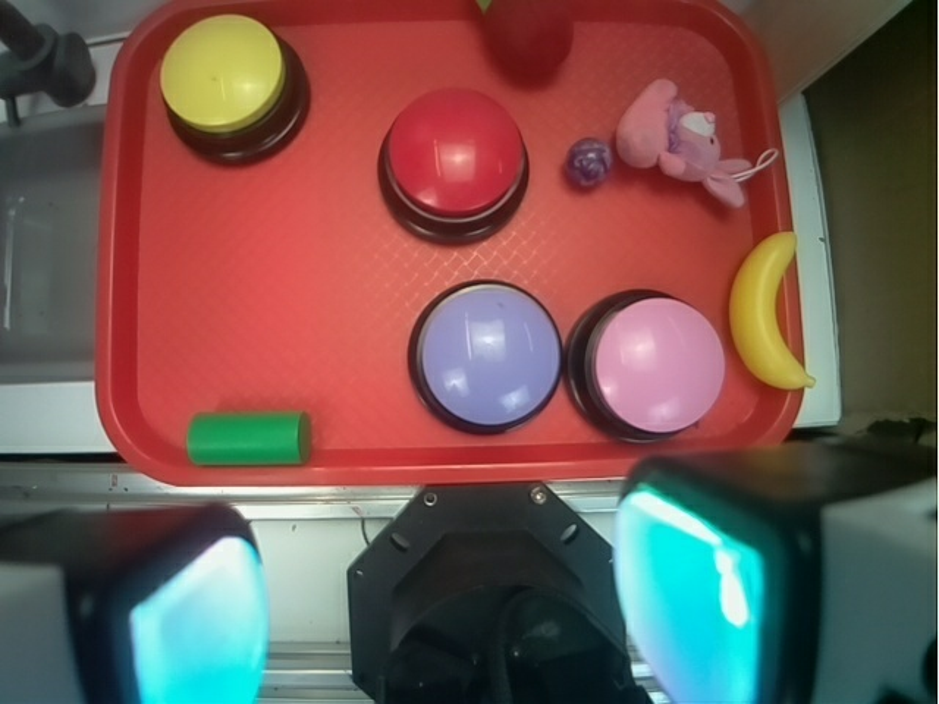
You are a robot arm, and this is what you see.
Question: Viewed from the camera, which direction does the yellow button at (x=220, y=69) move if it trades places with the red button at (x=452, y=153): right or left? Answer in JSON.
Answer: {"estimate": "right"}

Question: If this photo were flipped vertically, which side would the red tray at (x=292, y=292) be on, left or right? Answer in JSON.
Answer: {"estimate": "left"}

